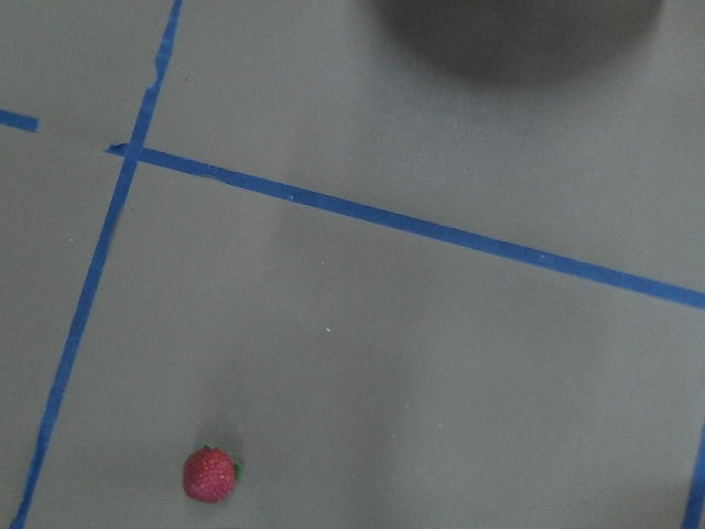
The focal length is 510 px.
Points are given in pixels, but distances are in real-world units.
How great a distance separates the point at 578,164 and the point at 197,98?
0.254 meters

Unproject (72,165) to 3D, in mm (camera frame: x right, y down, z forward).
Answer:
(-191, -66, 346)

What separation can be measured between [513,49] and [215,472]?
1.064ft

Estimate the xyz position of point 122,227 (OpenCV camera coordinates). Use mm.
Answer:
(-154, -24, 340)

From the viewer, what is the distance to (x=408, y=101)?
33.5cm

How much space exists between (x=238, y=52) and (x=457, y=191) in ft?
0.575

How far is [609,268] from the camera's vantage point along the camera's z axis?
31.8cm

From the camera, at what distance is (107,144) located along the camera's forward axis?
1.133 ft

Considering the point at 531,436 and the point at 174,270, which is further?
the point at 174,270

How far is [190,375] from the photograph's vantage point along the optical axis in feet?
1.079

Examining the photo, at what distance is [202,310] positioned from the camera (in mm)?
332

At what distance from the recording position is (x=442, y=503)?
1.027ft

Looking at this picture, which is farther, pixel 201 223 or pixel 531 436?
pixel 201 223

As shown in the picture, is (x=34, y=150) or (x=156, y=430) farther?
(x=34, y=150)

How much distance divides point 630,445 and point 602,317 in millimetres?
79

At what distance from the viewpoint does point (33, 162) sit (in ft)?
1.140

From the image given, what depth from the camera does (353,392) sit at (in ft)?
1.056

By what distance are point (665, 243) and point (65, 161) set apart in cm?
39.6

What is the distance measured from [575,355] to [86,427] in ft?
1.033

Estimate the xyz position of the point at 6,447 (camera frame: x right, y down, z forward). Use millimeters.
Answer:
(-227, 121, 331)

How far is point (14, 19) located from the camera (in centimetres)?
35.8
